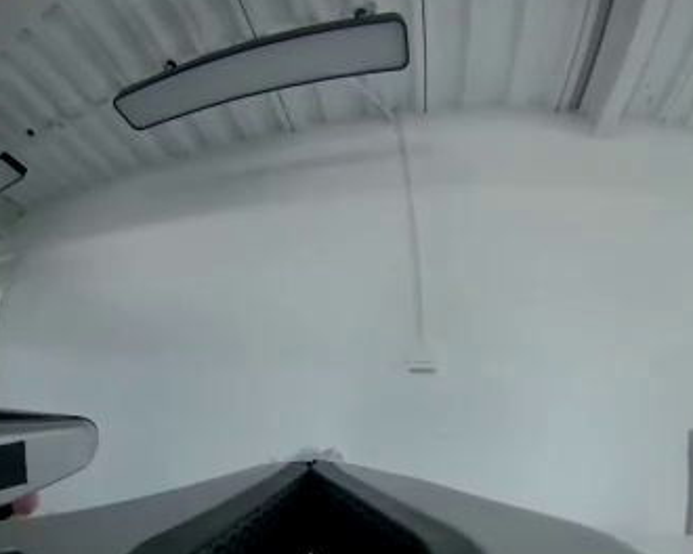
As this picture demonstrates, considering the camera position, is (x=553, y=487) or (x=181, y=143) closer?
(x=553, y=487)

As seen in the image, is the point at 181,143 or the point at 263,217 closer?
the point at 263,217

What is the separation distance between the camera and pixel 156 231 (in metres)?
1.557

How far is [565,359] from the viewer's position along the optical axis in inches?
38.58

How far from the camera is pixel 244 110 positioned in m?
1.578

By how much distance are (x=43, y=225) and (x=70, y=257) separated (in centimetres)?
74.5

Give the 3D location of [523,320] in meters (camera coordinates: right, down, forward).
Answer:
(0.637, 0.144, 1.066)

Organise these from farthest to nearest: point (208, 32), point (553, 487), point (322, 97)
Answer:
1. point (322, 97)
2. point (208, 32)
3. point (553, 487)

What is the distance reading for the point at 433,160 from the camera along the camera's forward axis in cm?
145.6

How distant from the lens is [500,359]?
1019mm

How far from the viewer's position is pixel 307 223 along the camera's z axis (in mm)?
1398

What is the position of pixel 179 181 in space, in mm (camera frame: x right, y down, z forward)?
(-979, -588, 1715)

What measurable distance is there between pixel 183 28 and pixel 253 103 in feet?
1.693

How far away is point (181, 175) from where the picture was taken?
1738 millimetres

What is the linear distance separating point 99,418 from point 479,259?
179.7 cm

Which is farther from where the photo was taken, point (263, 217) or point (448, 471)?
point (263, 217)

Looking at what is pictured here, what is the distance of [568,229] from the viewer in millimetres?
1194

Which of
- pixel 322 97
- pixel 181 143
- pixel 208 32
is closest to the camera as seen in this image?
pixel 208 32

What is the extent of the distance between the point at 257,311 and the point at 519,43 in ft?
5.434

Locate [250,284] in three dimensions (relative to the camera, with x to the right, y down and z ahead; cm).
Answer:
(-40.4, 2.8, 130.4)

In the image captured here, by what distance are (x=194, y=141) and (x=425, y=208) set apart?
55.90 inches

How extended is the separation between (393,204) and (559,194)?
0.744 m

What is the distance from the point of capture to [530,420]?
91.3cm
